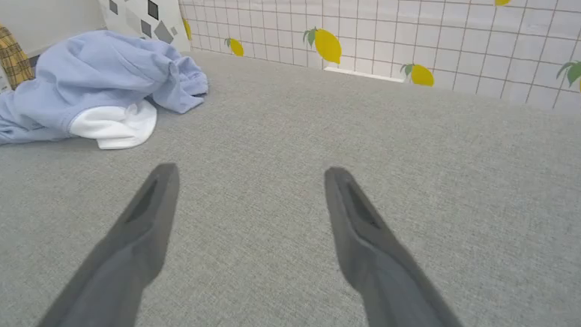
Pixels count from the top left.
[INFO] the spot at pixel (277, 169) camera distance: 304mm
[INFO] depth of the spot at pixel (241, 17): 1113mm
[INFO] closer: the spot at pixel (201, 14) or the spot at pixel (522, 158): the spot at pixel (522, 158)
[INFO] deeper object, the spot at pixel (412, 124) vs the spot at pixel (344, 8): the spot at pixel (344, 8)
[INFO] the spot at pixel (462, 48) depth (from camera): 848mm
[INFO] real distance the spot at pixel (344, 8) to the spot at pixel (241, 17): 341mm
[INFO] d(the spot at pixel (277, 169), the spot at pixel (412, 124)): 135mm
